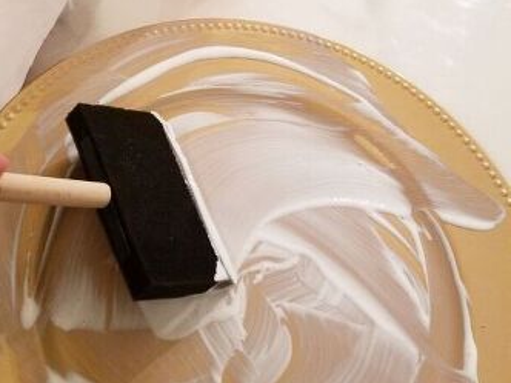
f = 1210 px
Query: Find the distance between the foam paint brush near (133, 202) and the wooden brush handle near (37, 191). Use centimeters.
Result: Around 6.4 centimeters.
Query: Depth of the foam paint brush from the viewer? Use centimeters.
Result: Around 60.4 centimeters.
